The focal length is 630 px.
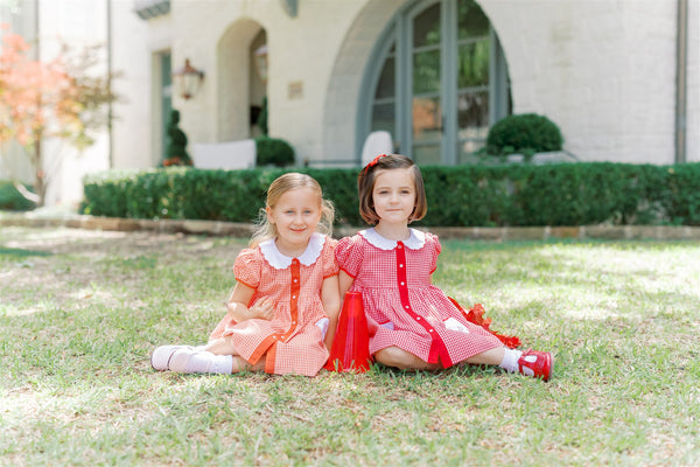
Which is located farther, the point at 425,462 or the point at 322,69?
the point at 322,69

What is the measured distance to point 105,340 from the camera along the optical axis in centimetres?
285

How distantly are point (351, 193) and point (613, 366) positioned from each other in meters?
4.76

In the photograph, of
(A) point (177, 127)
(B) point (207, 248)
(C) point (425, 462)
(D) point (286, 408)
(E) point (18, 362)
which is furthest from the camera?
(A) point (177, 127)

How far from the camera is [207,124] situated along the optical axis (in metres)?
12.5

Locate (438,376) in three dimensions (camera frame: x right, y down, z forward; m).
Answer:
(0.32, 0.52, 2.32)

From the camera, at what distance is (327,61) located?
1015cm

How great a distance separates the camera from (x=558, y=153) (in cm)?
710

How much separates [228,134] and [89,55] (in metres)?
3.72

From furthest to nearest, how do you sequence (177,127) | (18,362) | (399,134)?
(177,127) > (399,134) > (18,362)

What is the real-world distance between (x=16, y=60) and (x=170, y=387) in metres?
12.0

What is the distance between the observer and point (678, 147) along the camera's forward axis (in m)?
7.27

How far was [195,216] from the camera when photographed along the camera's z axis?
8289 mm

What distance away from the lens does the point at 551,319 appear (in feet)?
10.3

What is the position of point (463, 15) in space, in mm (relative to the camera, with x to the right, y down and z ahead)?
(1637, -3132, 9125)

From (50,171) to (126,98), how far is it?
3.40 metres

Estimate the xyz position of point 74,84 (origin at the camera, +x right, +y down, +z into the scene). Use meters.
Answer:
(-5.53, -2.98, 12.70)

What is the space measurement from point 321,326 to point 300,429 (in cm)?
71

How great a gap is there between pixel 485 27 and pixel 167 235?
205 inches

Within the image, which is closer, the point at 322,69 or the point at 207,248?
the point at 207,248

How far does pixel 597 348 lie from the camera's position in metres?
2.61

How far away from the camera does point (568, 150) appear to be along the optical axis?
7.46 metres

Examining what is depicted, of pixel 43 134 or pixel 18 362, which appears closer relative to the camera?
pixel 18 362
